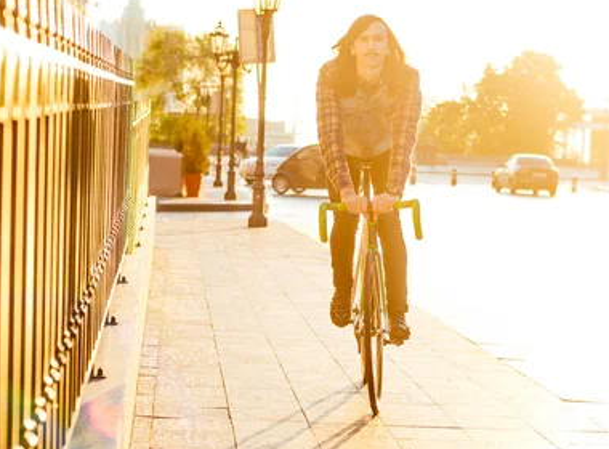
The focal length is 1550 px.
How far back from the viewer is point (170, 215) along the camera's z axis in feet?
97.0

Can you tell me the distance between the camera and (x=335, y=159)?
7.61 meters

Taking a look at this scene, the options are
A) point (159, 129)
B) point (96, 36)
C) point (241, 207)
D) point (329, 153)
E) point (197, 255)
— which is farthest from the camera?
point (159, 129)

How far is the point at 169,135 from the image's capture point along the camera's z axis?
48.0 m

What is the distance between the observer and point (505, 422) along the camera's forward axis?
7426 mm

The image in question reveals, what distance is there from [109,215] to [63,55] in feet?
12.4

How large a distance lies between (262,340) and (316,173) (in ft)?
125

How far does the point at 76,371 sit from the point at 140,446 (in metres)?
1.41

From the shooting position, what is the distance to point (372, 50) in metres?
7.70

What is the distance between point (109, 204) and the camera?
7993 millimetres

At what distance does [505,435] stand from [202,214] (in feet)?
80.3

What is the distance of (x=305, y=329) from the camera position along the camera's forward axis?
1095 centimetres

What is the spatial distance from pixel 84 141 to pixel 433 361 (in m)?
4.56

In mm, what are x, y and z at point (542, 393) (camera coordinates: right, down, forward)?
(1308, 929, 8508)

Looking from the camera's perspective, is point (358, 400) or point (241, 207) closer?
point (358, 400)

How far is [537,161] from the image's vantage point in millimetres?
60759

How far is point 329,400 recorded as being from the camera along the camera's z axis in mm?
7852

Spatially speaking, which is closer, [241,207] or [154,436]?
[154,436]

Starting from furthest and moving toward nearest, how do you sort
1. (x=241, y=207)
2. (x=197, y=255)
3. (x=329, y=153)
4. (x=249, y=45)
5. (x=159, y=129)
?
(x=159, y=129)
(x=241, y=207)
(x=249, y=45)
(x=197, y=255)
(x=329, y=153)

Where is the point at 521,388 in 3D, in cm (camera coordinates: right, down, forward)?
(121, 92, 863)

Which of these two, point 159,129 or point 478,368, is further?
point 159,129

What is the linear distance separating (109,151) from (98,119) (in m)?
1.35

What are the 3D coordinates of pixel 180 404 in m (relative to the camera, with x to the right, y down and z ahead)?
(-0.60, 0.87, 7.48)
